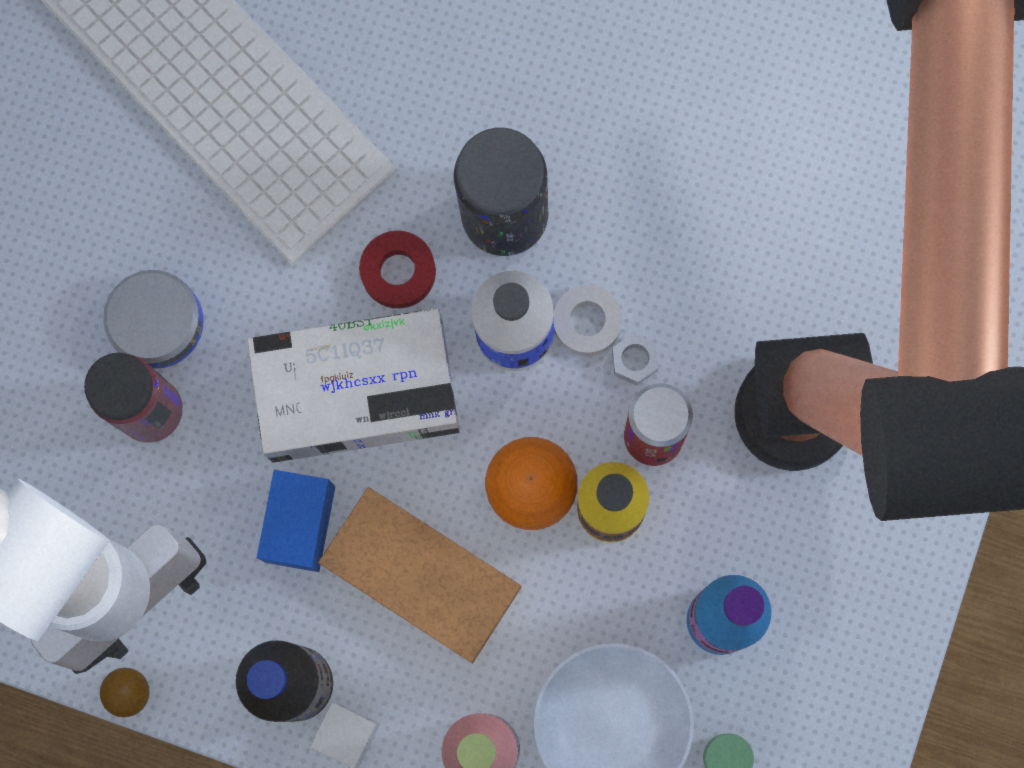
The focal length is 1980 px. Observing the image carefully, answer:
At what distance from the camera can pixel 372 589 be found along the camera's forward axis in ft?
5.62

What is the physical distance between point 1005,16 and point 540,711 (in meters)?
0.77

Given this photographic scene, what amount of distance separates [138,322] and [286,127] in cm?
22.4

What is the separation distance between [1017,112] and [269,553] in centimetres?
78.3

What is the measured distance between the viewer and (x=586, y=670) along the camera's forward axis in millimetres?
1719

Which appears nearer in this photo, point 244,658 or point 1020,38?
point 244,658

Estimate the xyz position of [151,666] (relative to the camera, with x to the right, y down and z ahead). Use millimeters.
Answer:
(-317, 248, 1740)

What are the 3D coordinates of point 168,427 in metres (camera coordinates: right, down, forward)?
(-0.303, 0.038, 1.745)

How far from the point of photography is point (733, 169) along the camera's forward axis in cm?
180.3

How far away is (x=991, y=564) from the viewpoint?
249.2 centimetres

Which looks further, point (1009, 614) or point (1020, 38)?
point (1009, 614)

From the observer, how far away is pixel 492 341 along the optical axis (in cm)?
167.7

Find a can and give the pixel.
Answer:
(657, 424)

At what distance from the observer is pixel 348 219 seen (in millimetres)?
1804

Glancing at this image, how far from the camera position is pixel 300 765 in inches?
67.82

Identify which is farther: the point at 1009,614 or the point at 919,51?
the point at 1009,614

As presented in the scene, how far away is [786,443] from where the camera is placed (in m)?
1.72

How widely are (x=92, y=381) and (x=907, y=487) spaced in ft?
2.65

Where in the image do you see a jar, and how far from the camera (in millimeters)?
(133, 397), 1640 millimeters
